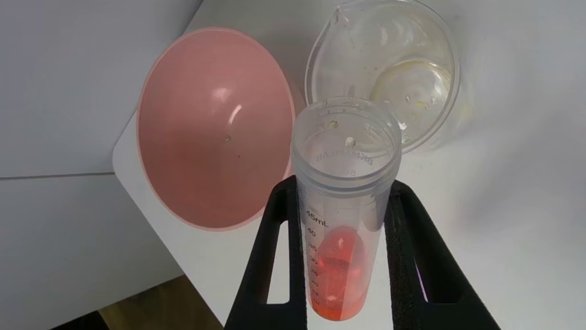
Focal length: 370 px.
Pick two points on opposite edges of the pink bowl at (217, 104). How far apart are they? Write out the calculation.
Real size ≈ 14.8 cm
Edges: (205, 228), (225, 28)
Size in the image = √((225 − 205)² + (228 − 28)²) = 201 px
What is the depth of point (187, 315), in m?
1.561
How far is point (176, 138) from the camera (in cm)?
32.8
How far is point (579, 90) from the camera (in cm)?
23.9
